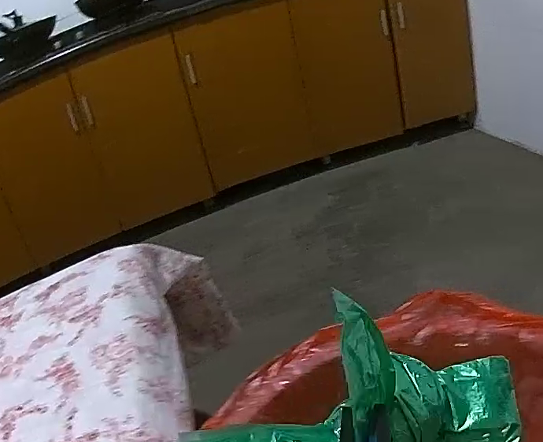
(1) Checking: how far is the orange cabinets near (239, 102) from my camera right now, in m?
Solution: Estimated at 1.71 metres.
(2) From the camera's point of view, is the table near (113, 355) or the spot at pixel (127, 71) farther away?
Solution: The spot at pixel (127, 71) is more distant.
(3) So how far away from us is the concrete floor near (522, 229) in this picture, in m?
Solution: Maybe 1.24 metres.
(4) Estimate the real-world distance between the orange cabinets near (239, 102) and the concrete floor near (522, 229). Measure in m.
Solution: 1.05 metres
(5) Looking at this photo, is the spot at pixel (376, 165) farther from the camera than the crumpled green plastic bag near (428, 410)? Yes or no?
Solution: yes
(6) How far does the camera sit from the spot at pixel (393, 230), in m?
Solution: Roughly 1.41 metres.
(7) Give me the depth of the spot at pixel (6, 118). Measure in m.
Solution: It's roughly 1.49 metres from the lens.
